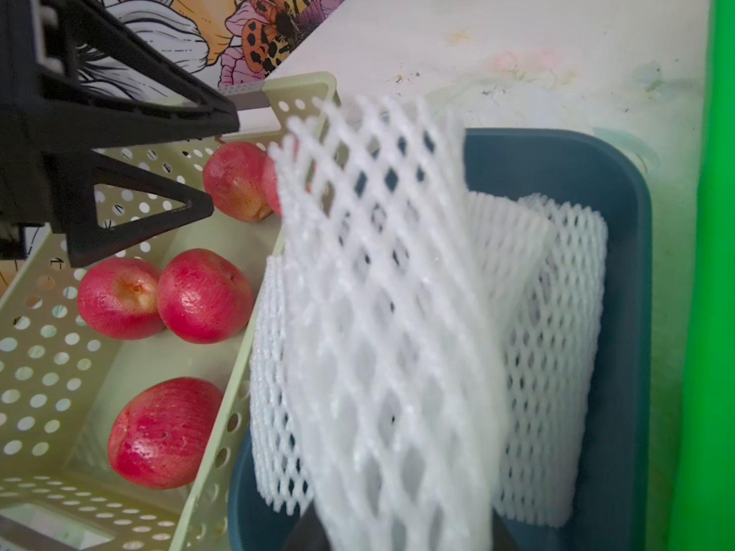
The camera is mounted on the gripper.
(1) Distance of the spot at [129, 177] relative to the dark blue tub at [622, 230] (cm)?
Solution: About 27.9 cm.
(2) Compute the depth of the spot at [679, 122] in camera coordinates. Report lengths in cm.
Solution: Looks like 23.0 cm.
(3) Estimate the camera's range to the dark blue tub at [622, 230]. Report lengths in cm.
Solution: The camera is 15.6 cm from the dark blue tub at [622, 230].
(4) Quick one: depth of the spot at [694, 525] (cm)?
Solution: 7.6 cm or so.
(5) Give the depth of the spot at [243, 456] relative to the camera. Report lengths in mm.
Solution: Looks like 161 mm.
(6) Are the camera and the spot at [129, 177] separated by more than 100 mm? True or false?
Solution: true
